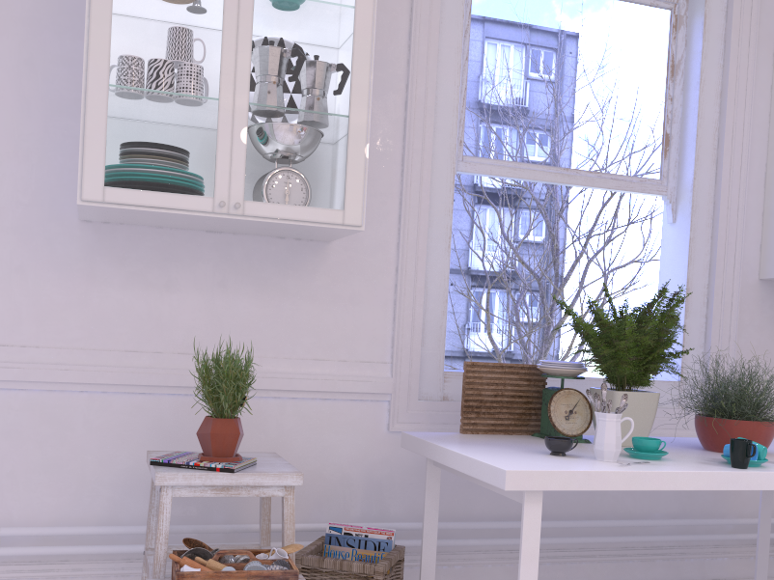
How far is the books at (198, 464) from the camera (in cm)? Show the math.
Endpoints: (151, 457), (253, 465)
Physical size ≈ 28.6 cm
Size in the image = sqrt((253 - 151)^2 + (465 - 457)^2) = 102 px
Focal length ≈ 860 px
Distance = focal length * physical size / size in the image = 860 * 28.6 / 102 = 241.1 cm
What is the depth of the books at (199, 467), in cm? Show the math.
Endpoints: (150, 464), (256, 462)
Physical size ≈ 29.9 cm
Size in the image = sqrt((256 - 150)^2 + (464 - 462)^2) = 106 px
Distance = focal length * physical size / size in the image = 860 * 29.9 / 106 = 242.6 cm
